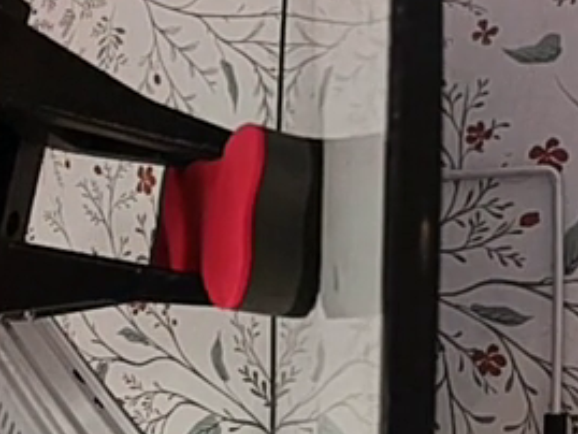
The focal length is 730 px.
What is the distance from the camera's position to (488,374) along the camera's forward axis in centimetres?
31.8

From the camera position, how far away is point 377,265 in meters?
0.079

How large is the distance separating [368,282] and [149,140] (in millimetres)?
91

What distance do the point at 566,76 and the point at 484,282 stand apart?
101mm

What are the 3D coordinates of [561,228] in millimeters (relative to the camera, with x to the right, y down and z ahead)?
(118, 5, 303)

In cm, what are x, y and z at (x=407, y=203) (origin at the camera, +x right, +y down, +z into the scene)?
(1.2, -0.1, 7.5)

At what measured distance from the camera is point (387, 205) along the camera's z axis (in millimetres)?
75

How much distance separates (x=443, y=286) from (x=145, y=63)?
253 mm

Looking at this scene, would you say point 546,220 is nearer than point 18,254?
No

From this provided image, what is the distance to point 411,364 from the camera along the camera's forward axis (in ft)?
0.241

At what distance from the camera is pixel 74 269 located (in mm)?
155

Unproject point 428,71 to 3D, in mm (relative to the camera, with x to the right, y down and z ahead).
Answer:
(15, -15, 76)

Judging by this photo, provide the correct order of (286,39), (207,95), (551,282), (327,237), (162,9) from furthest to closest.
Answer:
(162,9), (207,95), (286,39), (551,282), (327,237)

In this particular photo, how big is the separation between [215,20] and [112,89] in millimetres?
289

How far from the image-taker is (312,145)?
0.150m

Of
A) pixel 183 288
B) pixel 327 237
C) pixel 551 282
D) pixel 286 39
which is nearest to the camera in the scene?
pixel 327 237

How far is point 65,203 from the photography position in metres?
0.512

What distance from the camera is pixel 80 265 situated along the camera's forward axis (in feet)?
0.509

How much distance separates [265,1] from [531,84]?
0.170m

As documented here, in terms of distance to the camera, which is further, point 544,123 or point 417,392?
point 544,123

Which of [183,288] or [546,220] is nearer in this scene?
[183,288]

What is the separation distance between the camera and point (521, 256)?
1.027 ft
